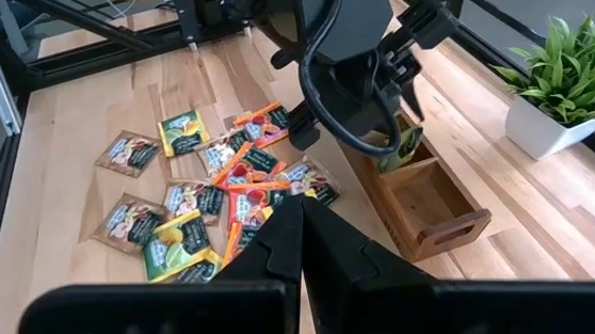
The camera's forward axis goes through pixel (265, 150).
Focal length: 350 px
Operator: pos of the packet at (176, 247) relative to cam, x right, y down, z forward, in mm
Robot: (-108, 110, 388)
